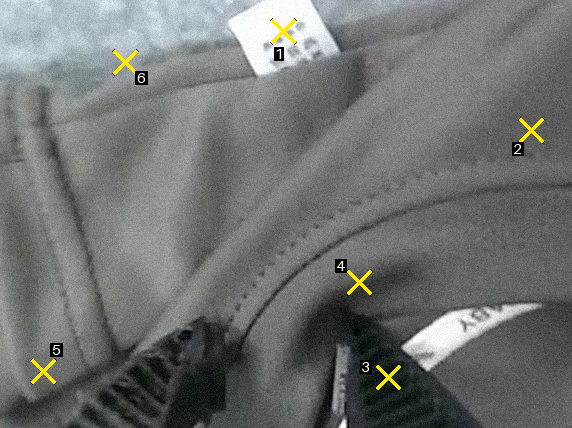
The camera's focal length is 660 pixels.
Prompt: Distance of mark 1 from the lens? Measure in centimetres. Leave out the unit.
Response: 13.3

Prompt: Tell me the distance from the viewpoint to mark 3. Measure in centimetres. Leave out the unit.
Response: 10.9

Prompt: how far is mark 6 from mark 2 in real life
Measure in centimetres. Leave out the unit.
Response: 8.4

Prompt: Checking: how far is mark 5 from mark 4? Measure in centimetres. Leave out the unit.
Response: 7.8

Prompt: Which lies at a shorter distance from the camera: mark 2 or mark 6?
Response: mark 2

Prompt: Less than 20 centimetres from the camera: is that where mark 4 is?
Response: yes

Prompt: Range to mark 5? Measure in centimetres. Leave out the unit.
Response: 15.0

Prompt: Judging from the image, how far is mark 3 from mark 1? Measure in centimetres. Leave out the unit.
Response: 7.0

